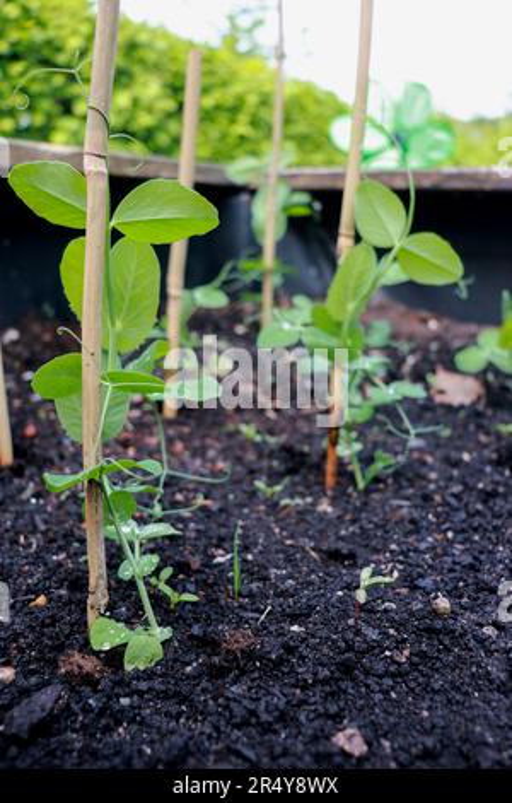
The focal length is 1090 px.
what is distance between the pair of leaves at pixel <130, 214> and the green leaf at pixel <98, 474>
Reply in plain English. approx 10.7 cm
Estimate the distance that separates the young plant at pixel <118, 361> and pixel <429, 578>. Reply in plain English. approx 19.2 cm
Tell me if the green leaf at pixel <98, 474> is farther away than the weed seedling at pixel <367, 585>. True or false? false
